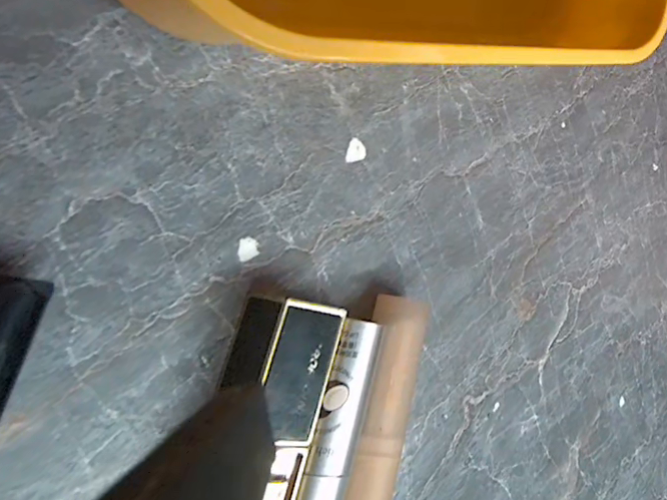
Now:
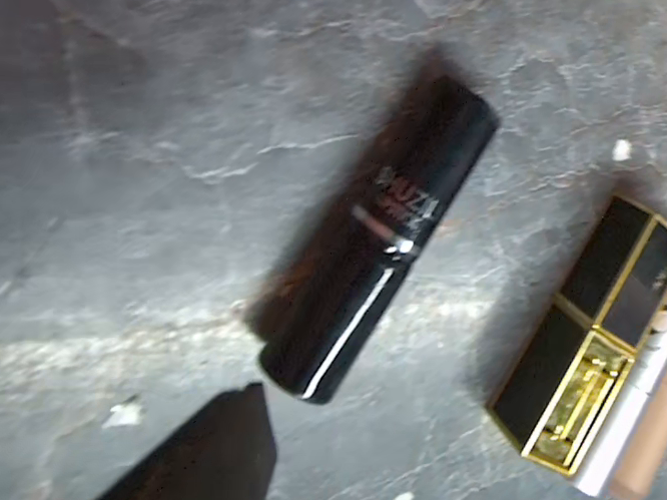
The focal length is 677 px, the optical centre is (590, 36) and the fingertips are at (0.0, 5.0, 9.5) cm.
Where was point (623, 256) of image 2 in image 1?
[261, 359]
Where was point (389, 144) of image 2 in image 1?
out of view
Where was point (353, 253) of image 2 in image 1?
out of view
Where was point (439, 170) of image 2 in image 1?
out of view
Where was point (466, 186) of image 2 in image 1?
[28, 373]
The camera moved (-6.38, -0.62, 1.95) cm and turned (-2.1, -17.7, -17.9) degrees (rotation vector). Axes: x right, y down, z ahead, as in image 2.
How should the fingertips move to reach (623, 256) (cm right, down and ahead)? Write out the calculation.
Same point in image 1: (261, 359)
Lens distortion: small
Corrected for the turn = (261, 359) rotated by (2.1, 17.7, 17.9) degrees = (425, 225)
Disparity in x = 425 - 623 = -198 px
Pixels from centre = 425 - 590 = -165 px
Depth = (focal length * move right - pixels from centre * move ahead) / disparity = (677 * (-6.38) - (-165) * 1.95) / (-198) = (-4319.26 - (-321.75)) / (-198) = -3997.51 / (-198) = 20.2 cm
Right of the camera ~ 1.0 cm
Down from the camera ~ 6.1 cm
From the fingertips = (right, down, depth) - fingertips = (1.0, 6.1, 20.2) - (0.0, 5.0, 9.5) = (1.0, 1.1, 10.7) cm
Between the fingers? no
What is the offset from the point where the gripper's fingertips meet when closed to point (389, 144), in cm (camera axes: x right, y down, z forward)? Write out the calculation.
Same point in image 1: out of view, so can't triangulate
Estimated depth ~ 17.9 cm
Right of the camera ~ -5.3 cm
Down from the camera ~ 2.7 cm
From the fingertips = (right, down, depth) - fingertips = (-5.3, 2.7, 17.9) - (0.0, 5.0, 9.5) = (-5.3, -2.3, 8.4) cm
Between the fingers? no
